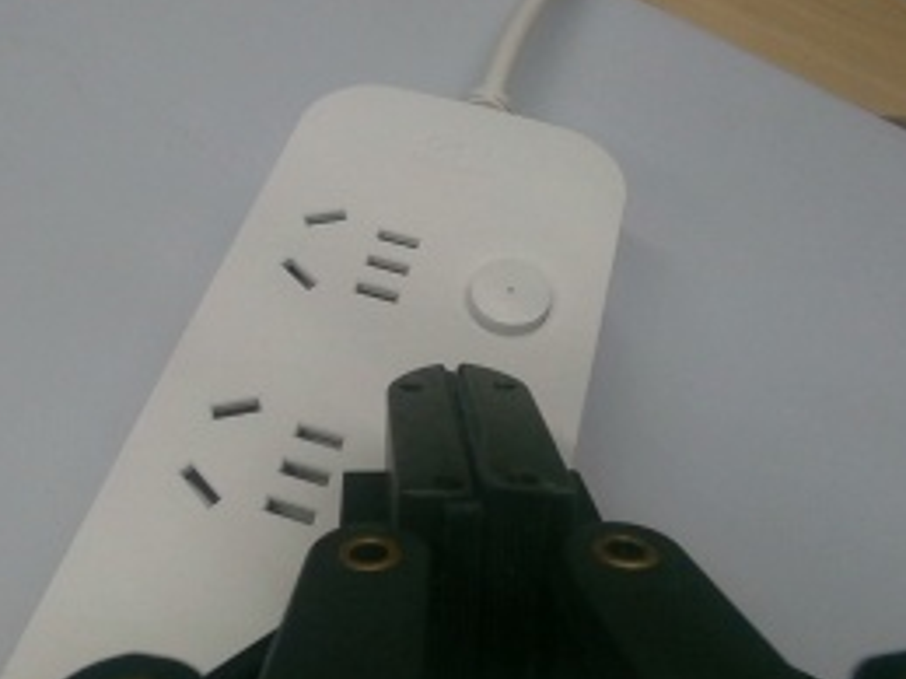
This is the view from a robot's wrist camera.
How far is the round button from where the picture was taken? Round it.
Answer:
13 centimeters
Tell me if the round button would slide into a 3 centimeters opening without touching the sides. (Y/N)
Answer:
Y
